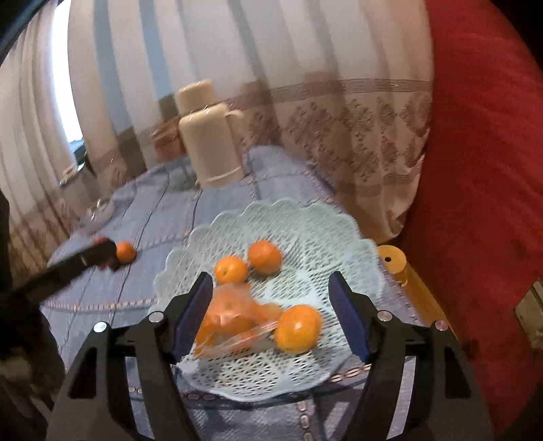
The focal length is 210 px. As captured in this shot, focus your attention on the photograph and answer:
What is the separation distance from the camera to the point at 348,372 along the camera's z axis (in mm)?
132

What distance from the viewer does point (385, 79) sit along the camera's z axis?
1.761 ft

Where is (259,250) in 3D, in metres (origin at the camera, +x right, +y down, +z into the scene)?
(-0.010, 0.030, 0.224)

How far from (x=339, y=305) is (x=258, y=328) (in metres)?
0.082

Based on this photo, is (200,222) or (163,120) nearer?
(200,222)

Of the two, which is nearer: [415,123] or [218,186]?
[218,186]

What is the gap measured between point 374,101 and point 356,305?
752mm

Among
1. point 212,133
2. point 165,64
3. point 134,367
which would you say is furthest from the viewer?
point 165,64

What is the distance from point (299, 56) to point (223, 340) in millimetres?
669

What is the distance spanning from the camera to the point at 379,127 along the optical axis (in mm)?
629

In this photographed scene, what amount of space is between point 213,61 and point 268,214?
54.4 cm

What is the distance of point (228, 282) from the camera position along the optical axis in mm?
203

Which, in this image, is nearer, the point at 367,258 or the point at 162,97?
the point at 367,258

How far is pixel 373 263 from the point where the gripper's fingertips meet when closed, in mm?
90

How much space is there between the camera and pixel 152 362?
0.163 feet

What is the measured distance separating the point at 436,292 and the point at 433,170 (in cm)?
58.3

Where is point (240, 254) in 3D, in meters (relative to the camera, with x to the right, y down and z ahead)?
(-0.036, 0.041, 0.260)

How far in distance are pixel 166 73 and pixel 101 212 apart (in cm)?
46.3

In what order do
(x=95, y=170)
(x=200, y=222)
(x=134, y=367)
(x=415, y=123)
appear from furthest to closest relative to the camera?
1. (x=415, y=123)
2. (x=95, y=170)
3. (x=200, y=222)
4. (x=134, y=367)

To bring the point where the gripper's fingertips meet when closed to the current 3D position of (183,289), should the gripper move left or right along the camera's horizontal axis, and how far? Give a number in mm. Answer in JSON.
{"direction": "left", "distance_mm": 96}

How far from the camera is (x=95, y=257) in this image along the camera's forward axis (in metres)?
0.129

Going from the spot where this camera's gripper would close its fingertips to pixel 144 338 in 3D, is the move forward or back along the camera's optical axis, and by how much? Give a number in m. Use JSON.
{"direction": "back", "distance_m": 0.070}

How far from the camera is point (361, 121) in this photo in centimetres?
60.2

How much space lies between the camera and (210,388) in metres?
0.103

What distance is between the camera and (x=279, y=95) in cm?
55.7

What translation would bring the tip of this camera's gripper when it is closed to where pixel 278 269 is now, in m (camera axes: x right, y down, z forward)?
(0.009, 0.015, 0.097)

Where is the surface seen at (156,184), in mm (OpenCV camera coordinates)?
(-345, -117, 566)
